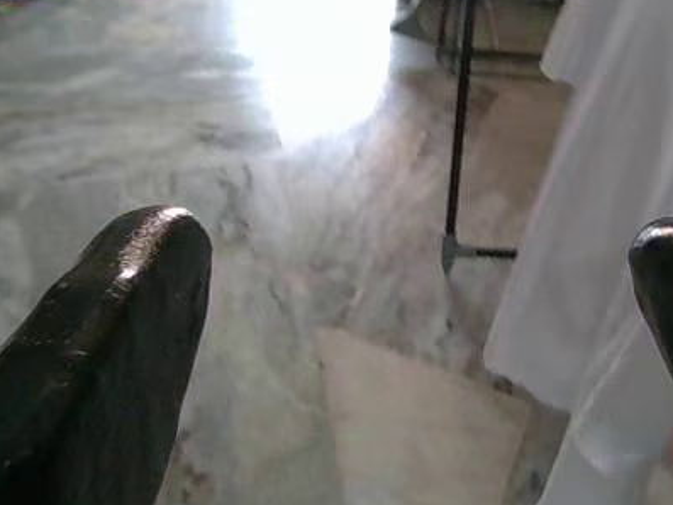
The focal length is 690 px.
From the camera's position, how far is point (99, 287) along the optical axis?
0.250 feet

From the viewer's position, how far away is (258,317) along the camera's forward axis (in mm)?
1097

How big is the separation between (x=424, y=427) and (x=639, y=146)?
0.547 metres

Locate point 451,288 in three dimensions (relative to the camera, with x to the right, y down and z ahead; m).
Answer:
(0.193, 0.060, 1.139)

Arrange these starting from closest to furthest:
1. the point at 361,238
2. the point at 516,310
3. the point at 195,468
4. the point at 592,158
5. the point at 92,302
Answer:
the point at 92,302, the point at 592,158, the point at 516,310, the point at 195,468, the point at 361,238

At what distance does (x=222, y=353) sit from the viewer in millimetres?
1047

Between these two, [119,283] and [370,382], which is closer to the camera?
[119,283]

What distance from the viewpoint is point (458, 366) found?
1019 millimetres

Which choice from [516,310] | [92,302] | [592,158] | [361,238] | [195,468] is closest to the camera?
[92,302]

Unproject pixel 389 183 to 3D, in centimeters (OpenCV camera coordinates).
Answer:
(10.6, -13.7, 135.3)

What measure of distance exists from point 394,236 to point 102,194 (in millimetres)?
555

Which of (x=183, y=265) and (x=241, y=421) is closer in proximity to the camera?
(x=183, y=265)

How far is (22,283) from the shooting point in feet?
3.782

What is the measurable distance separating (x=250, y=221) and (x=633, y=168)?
0.839m

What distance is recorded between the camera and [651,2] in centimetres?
47.6

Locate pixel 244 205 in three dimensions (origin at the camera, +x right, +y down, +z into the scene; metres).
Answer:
(-0.168, -0.089, 1.304)

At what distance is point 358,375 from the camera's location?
3.314 feet

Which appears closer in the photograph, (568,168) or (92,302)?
(92,302)

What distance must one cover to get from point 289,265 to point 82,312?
1.114 m

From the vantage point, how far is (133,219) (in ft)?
0.308

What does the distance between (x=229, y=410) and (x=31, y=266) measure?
457 millimetres

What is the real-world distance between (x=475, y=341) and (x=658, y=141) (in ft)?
1.969

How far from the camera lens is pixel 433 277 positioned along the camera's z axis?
1.160 m
